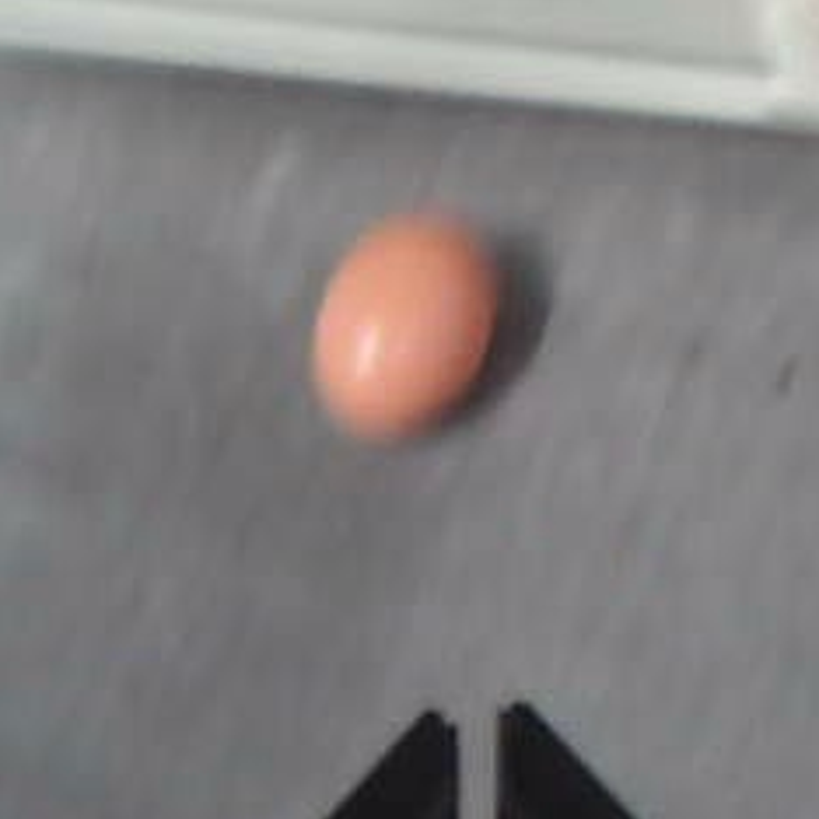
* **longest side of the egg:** 2.3 inches.
